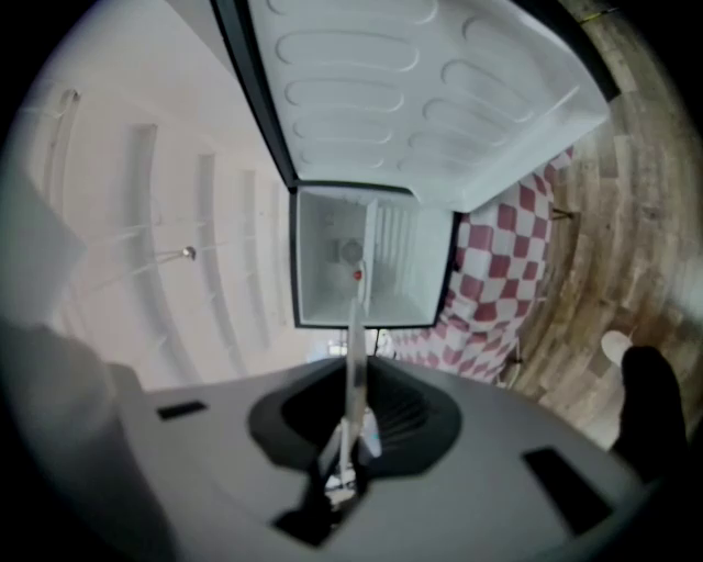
how far is it the surface at (436, 258) to the surface at (406, 213)
A: 50 mm
B: 226 mm
C: 106 mm
B
how far is it the surface at (470, 251) to the surface at (492, 226)
A: 52 mm
B: 95 mm
C: 171 mm
D: 310 mm
B
how far is it the surface at (499, 209) to the surface at (347, 220)
A: 470 mm
B: 776 mm
A
How far from the camera would you say the surface at (347, 220) is?
A: 166 mm
B: 312 mm
C: 587 mm
C
